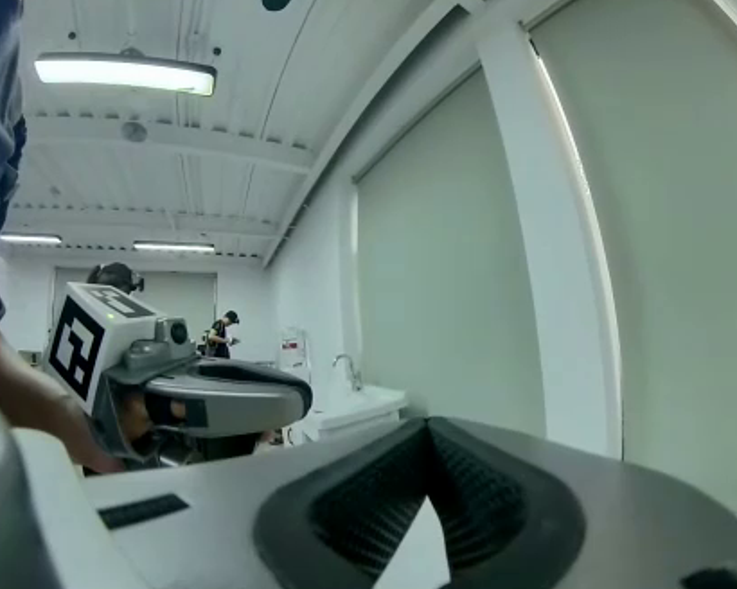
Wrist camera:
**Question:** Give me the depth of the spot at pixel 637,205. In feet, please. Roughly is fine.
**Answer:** 2

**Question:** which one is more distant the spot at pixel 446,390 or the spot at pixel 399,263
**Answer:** spot at pixel 399,263

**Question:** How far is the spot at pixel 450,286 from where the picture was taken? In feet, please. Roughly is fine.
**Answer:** 4

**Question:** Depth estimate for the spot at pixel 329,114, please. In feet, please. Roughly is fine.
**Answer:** 6

